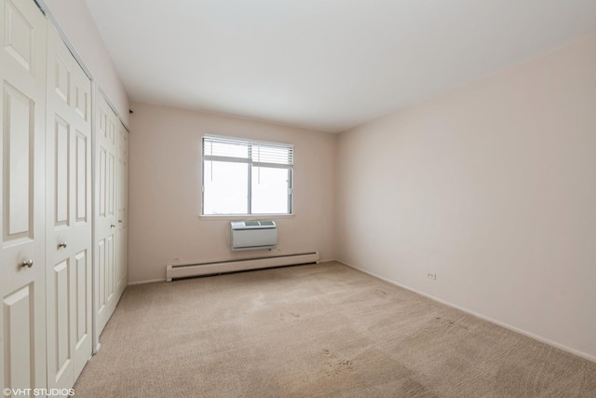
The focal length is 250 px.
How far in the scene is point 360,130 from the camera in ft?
14.9

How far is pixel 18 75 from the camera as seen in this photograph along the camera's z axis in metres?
1.04

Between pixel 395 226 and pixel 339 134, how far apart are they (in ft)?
7.42

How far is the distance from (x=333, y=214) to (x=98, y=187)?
395 cm

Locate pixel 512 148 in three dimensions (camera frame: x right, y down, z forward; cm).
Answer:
(217, -51, 250)

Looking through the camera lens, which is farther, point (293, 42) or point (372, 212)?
point (372, 212)

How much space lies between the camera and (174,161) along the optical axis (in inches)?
150

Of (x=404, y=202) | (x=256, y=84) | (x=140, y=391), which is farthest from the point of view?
(x=404, y=202)

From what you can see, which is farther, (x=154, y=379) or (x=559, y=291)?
(x=559, y=291)

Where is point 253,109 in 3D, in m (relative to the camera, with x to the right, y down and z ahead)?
(-0.69, -1.39, 3.83)

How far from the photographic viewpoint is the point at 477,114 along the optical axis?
2791 mm

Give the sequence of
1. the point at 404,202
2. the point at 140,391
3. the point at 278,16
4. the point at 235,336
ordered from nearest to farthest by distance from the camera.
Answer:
the point at 140,391
the point at 278,16
the point at 235,336
the point at 404,202

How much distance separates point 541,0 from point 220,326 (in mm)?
3675

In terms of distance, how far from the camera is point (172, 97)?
3.41m

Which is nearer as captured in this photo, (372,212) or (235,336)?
(235,336)

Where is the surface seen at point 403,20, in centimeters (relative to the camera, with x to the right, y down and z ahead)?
(82, -139, 191)

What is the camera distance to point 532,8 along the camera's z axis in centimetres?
178

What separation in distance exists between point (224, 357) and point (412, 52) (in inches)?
124

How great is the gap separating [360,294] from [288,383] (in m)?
1.86

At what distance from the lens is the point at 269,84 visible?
9.82 feet

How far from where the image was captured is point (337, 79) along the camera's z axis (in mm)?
2871

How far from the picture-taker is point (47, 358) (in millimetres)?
1267

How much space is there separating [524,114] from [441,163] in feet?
2.99
